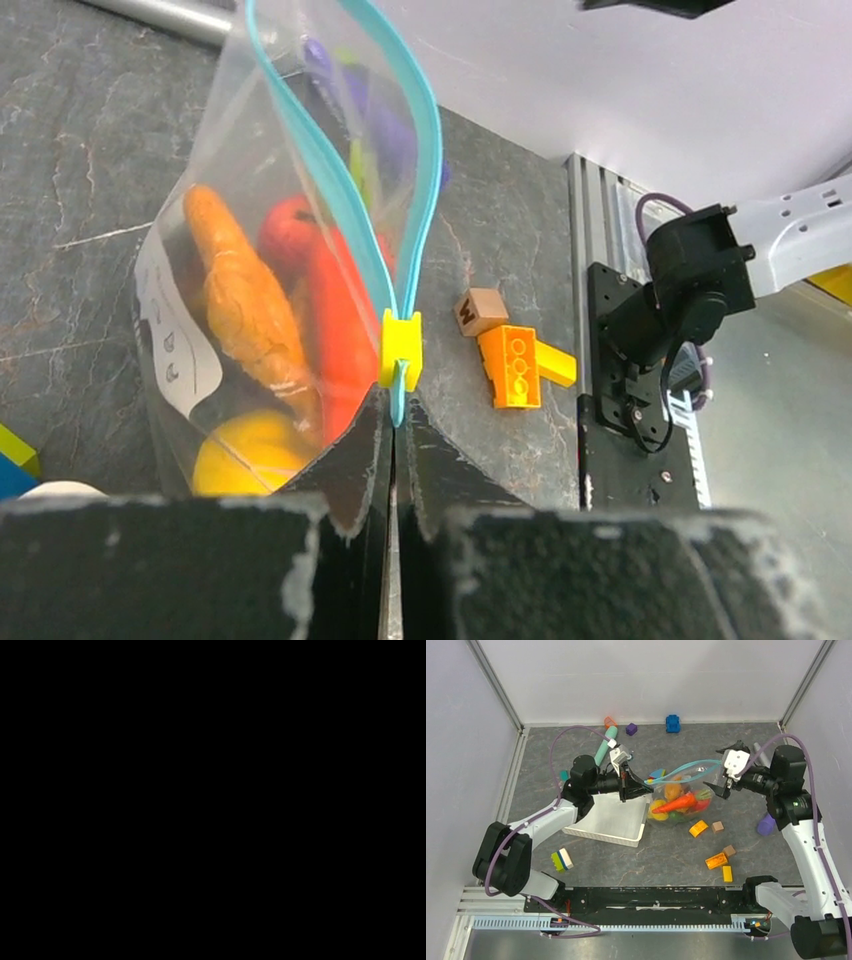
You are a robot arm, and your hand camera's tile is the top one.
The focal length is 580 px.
In camera coordinates, the light-blue zipper at (395, 402) has a depth of 0.123 m.
